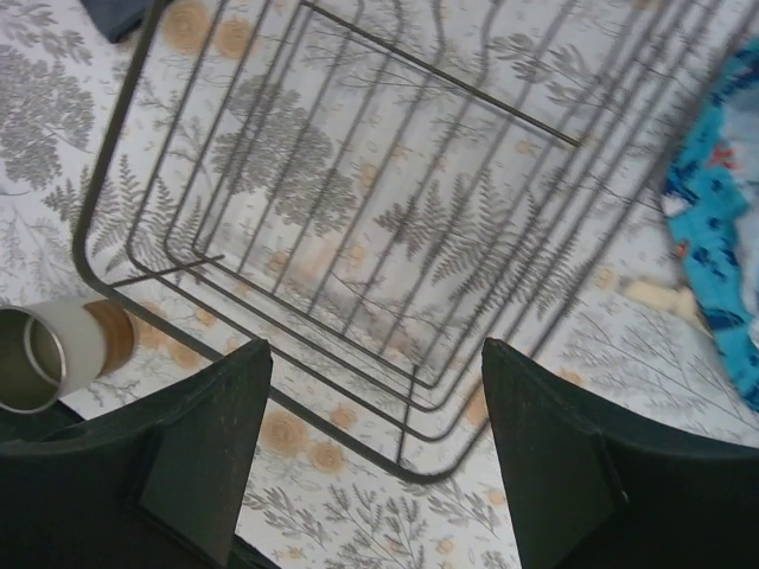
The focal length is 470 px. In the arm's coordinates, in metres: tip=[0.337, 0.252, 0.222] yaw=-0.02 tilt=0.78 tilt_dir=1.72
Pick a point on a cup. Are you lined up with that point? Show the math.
Cup: pixel (59, 344)
Where the gripper would land if lowered vertically: (423, 286)
Gap right in the image: about -0.240 m
Gap up in the image: about -0.037 m
Image right, in the arm's axes = (cos(yaw), sin(yaw)) = (cos(-0.02), sin(-0.02)) = (1.000, -0.020)
Image up, in the arm's axes = (-sin(yaw), cos(yaw)) = (0.020, 1.000)
Move = gap right * image right + gap up * image up = -0.240 * (1.000, -0.020) + (-0.037) * (0.020, 1.000) = (-0.241, -0.032) m
Target = tip + move = (0.337, 0.252) + (-0.241, -0.032) = (0.096, 0.220) m
Distance to move = sqrt((-0.241)^2 + (-0.032)^2) = 0.243 m
Lined up (within 0.02 m)? 0.243 >= 0.02, so no
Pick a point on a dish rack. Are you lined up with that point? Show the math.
Dish rack: pixel (375, 200)
Where the gripper would land if lowered vertically: (423, 286)
Gap right in the image: about -0.037 m
Gap up in the image: about 0.063 m
Image right, in the arm's axes = (cos(yaw), sin(yaw)) = (cos(-0.02), sin(-0.02)) = (1.000, -0.020)
Image up, in the arm's axes = (-sin(yaw), cos(yaw)) = (0.020, 1.000)
Move = gap right * image right + gap up * image up = -0.037 * (1.000, -0.020) + 0.063 * (0.020, 1.000) = (-0.036, 0.064) m
Target = tip + move = (0.337, 0.252) + (-0.036, 0.064) = (0.301, 0.316) m
Distance to move = sqrt((-0.036)^2 + 0.064^2) = 0.073 m
Lined up (within 0.02 m)? 0.073 >= 0.02, so no
